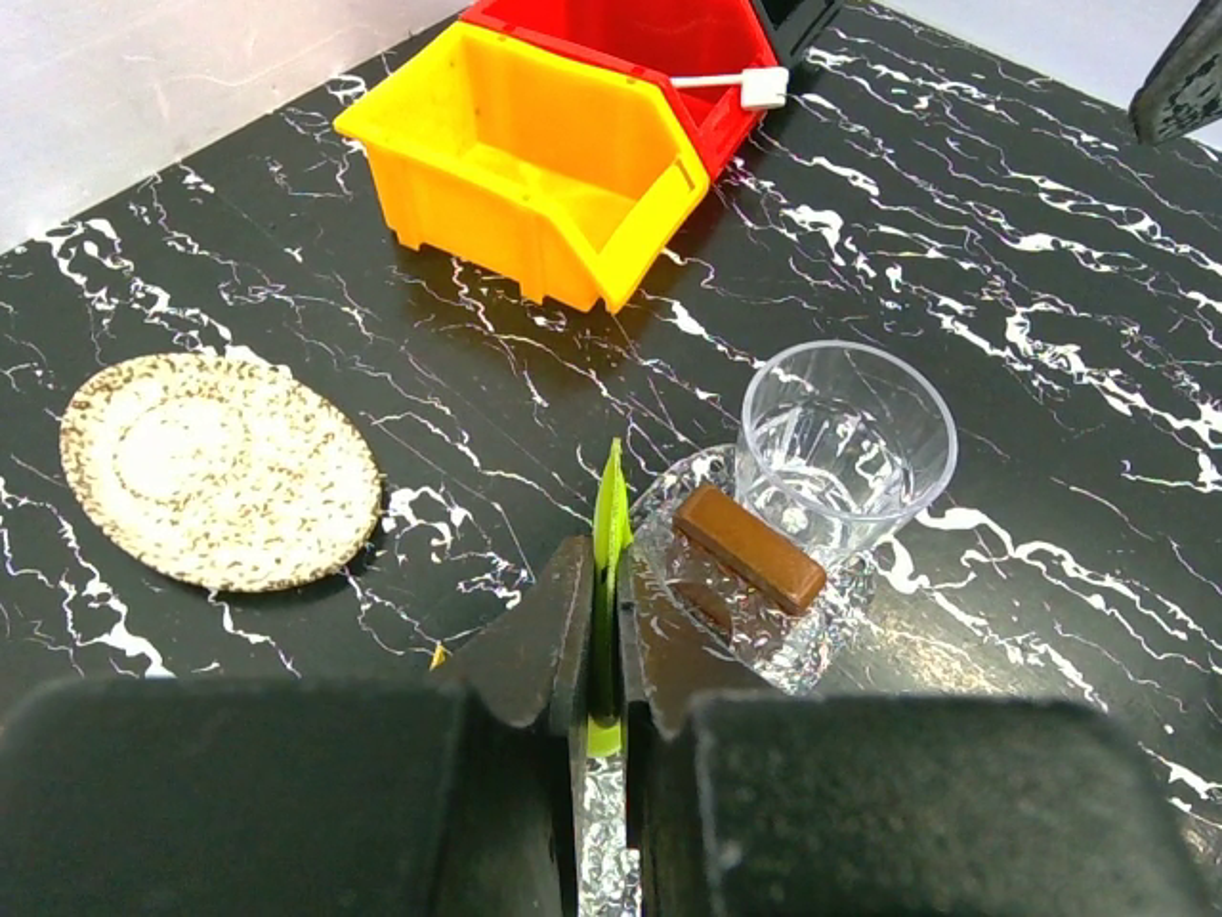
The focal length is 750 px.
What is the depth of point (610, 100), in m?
0.435
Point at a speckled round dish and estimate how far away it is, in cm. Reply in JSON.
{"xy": [231, 478], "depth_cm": 37.1}
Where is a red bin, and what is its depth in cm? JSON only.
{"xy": [646, 39], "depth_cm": 52.6}
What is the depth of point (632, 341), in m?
0.428
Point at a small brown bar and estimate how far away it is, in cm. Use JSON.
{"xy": [732, 533], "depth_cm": 27.5}
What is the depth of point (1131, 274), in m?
0.464
